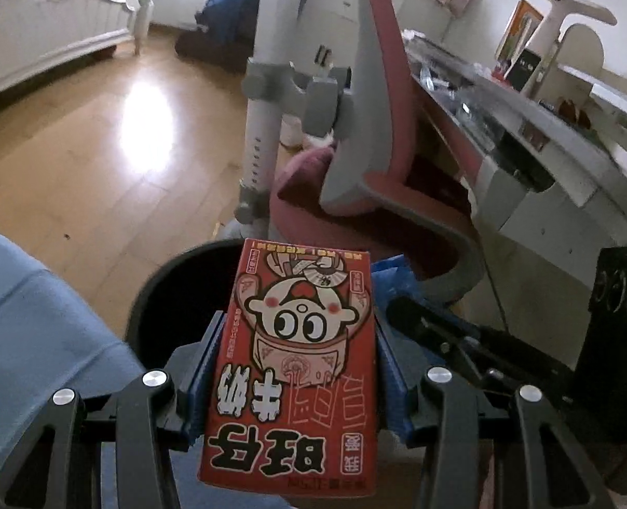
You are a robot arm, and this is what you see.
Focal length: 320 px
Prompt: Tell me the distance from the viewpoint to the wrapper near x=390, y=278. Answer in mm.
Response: 207 millimetres

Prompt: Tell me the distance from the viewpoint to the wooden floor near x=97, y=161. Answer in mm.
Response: 985 millimetres

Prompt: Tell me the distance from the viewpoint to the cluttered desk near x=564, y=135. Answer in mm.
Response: 172 millimetres

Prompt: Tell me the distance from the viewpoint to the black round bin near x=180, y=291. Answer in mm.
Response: 335 millimetres

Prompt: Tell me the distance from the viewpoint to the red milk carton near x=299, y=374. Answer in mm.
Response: 92 millimetres

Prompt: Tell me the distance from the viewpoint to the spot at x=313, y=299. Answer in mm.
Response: 107 millimetres

